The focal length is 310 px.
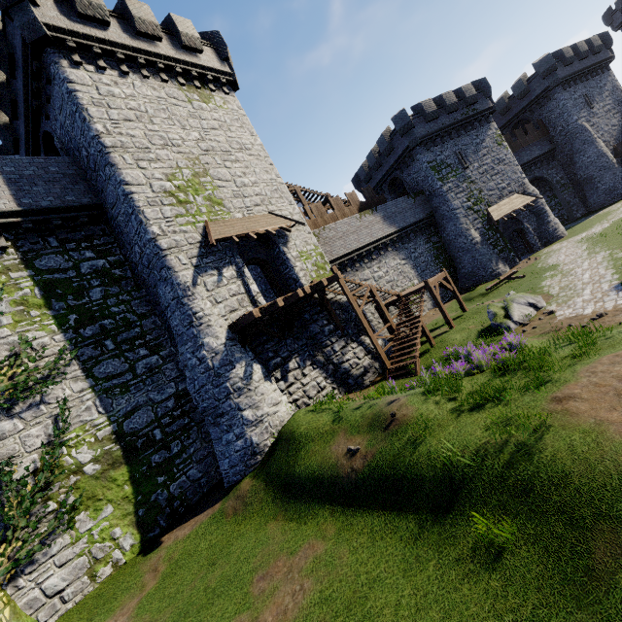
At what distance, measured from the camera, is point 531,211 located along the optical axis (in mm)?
30016

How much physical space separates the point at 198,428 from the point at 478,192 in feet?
99.3

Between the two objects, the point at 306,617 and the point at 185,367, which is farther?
the point at 185,367

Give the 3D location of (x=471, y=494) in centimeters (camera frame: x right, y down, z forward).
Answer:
(313, 356, 605)

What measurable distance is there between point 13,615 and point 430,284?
21009 millimetres

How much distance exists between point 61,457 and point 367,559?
10973mm

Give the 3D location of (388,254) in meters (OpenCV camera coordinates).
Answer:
(6.52, -4.80, 26.25)

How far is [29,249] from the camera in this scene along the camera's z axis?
41.4 feet

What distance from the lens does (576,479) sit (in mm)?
4883

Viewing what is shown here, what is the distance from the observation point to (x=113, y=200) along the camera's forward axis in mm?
13758

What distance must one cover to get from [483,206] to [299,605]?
3194 centimetres

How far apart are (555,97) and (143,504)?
50.2 m

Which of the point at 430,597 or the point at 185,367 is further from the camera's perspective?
the point at 185,367

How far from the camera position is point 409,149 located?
1117 inches

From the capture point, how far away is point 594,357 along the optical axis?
7.70 meters

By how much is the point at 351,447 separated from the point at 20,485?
10609 millimetres

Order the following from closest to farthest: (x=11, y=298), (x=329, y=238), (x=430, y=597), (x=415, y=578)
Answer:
(x=430, y=597) → (x=415, y=578) → (x=11, y=298) → (x=329, y=238)

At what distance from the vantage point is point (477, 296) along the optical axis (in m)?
23.7

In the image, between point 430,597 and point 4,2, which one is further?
point 4,2

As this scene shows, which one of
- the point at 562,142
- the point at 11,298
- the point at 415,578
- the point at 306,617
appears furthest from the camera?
the point at 562,142

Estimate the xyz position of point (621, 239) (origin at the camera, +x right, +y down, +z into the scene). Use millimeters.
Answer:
(18861, -4339, 18891)

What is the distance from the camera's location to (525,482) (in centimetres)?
547

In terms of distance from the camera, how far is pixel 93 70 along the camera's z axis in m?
14.0
